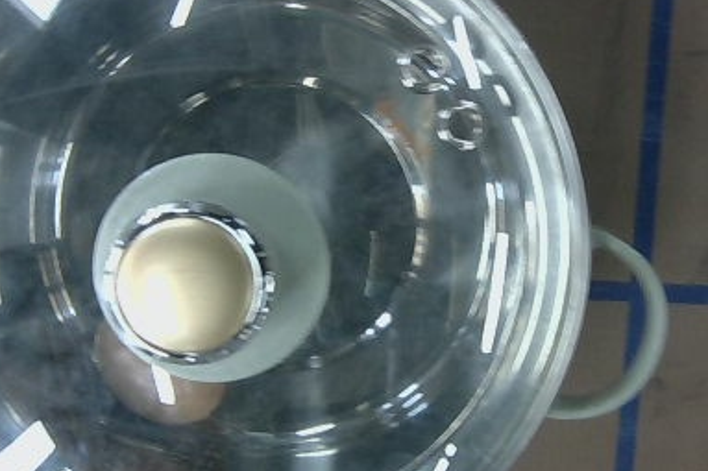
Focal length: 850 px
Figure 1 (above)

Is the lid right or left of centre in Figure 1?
Left

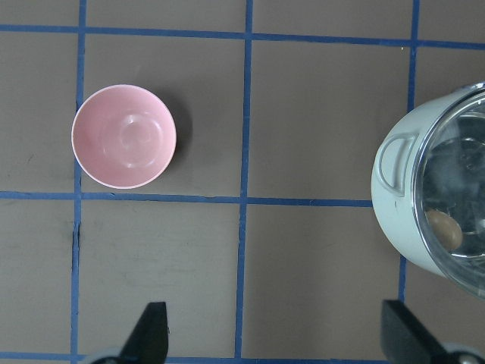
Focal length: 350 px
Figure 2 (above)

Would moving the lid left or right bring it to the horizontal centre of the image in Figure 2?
Left

